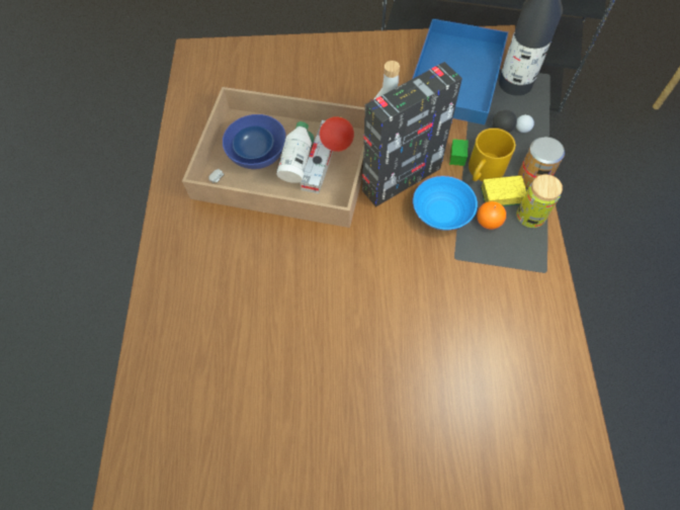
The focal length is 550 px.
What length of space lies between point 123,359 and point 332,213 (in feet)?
1.814

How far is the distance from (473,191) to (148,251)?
76.6 cm

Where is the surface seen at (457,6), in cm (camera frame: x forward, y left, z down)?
(247.5, -52.7, -111.4)

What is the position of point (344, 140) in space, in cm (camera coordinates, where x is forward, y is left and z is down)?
(127.9, -1.0, -26.9)

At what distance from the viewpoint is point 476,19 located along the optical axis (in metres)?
2.433

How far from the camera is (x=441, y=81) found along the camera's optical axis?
1.083m

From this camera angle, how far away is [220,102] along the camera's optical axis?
138.3 centimetres

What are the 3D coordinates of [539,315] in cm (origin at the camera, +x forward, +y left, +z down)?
(117.4, -42.1, 12.7)

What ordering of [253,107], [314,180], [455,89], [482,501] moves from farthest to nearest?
1. [253,107]
2. [314,180]
3. [455,89]
4. [482,501]

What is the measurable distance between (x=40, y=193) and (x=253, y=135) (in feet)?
4.856

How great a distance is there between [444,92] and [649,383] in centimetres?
144.4

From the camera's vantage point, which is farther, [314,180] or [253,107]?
[253,107]

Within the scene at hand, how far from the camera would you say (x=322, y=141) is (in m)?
1.298

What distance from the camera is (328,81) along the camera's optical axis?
4.907 feet

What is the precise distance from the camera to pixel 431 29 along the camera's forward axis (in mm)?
1557

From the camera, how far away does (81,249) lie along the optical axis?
2.239 metres

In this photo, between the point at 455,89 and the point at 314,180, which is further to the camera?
the point at 314,180

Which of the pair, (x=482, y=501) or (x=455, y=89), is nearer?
(x=482, y=501)

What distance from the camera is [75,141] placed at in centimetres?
250.7

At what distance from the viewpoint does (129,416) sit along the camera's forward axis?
1.089m

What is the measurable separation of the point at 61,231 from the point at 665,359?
2406mm

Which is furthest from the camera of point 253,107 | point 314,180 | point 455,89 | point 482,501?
point 253,107

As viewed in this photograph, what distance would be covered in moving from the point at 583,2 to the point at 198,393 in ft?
6.545
